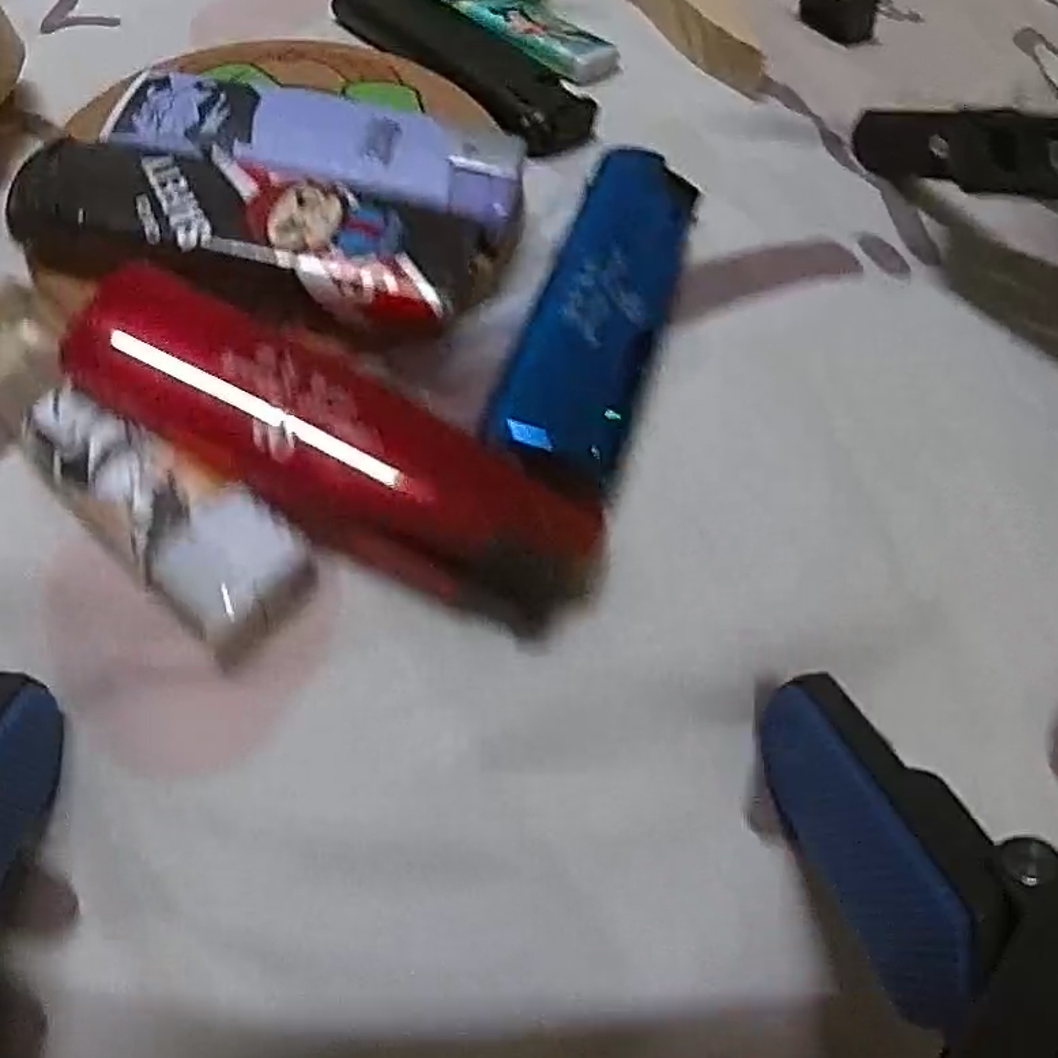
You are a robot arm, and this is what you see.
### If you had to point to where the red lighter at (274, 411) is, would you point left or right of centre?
Left

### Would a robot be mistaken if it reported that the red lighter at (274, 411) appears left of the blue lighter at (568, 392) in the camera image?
No

